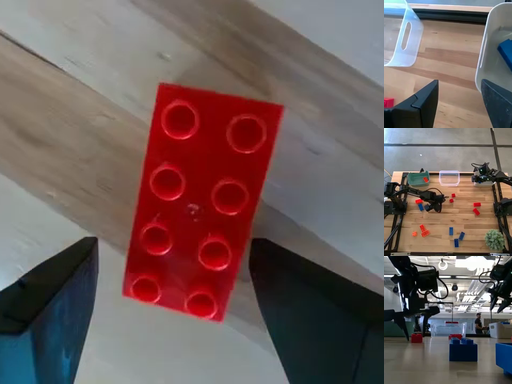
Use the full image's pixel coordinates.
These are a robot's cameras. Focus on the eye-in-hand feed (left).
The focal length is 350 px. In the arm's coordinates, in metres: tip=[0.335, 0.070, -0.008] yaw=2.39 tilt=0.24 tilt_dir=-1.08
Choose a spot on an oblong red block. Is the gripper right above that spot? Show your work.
Oblong red block: at (203, 203)
Where the gripper would land: (181, 255)
Gap right in the image ≈ 0.007 m
Gap up in the image ≈ 0.022 m
Image right, in the arm's axes = (cos(yaw), sin(yaw)) = (cos(2.39), sin(2.39)) = (-0.731, 0.683)
Image up, in the arm's axes = (-sin(yaw), cos(yaw)) = (-0.683, -0.731)
Move = gap right * image right + gap up * image up = 0.007 * (-0.731, 0.683) + 0.022 * (-0.683, -0.731) = (-0.020, -0.011) m
New position = tip + move = (0.335, 0.070) + (-0.020, -0.011) = (0.315, 0.059) m
Length of the move = sqrt((-0.020)^2 + (-0.011)^2) = 0.023 m
Lined up (within 0.02 m)? 0.023 >= 0.02, so no
